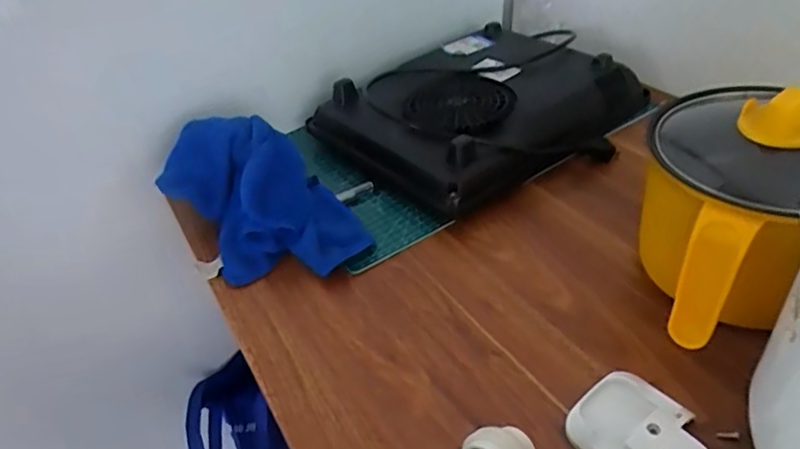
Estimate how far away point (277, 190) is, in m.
0.542
